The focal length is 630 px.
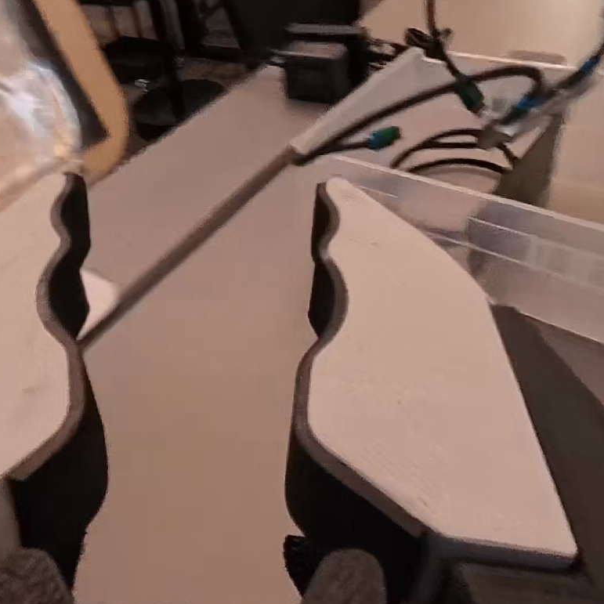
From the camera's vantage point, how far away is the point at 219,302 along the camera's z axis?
519mm

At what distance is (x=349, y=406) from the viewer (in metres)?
0.080

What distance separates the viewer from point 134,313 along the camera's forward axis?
51.4 centimetres

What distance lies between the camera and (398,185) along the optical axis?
1.539 ft

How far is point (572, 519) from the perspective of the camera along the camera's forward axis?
73 mm

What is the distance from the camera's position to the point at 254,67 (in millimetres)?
1028

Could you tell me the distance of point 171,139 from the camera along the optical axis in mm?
727

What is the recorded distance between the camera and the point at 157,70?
2.468 metres

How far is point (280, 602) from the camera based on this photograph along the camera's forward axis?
0.355 metres
